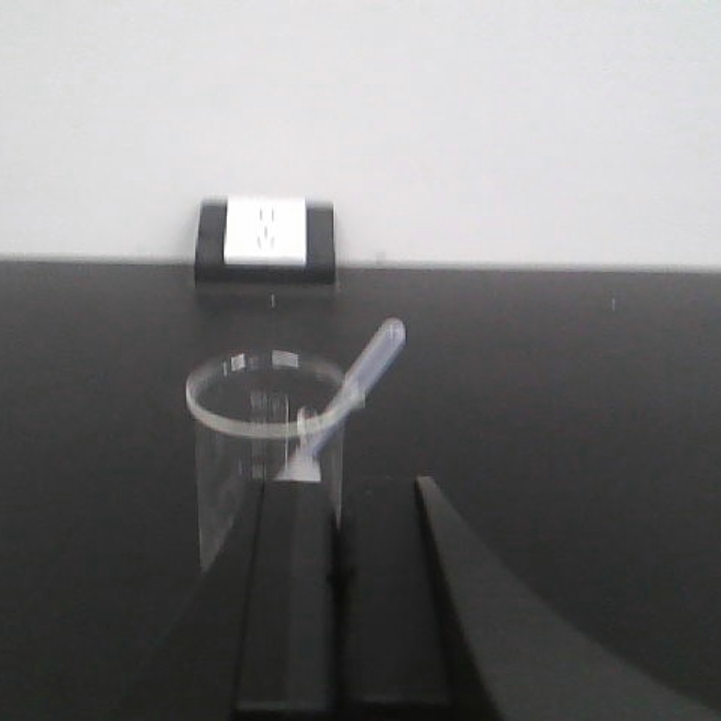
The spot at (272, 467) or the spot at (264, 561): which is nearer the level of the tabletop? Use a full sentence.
Of the spot at (272, 467) and the spot at (264, 561), the spot at (272, 467) is lower.

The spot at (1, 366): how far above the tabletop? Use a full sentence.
Relative to the tabletop, the height of the spot at (1, 366) is 0 millimetres.

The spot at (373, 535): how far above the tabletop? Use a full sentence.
Measured up from the tabletop, the spot at (373, 535) is at 196 millimetres.

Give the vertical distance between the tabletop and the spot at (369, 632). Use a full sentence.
Measured up from the tabletop, the spot at (369, 632) is at 197 millimetres.

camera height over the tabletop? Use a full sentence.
The camera is 260 millimetres above the tabletop.

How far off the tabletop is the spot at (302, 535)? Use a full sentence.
Measured up from the tabletop, the spot at (302, 535) is at 197 millimetres.

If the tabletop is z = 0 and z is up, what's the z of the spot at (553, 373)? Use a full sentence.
Relative to the tabletop, the height of the spot at (553, 373) is 0 millimetres.

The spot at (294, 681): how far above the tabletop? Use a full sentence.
Measured up from the tabletop, the spot at (294, 681) is at 201 millimetres.

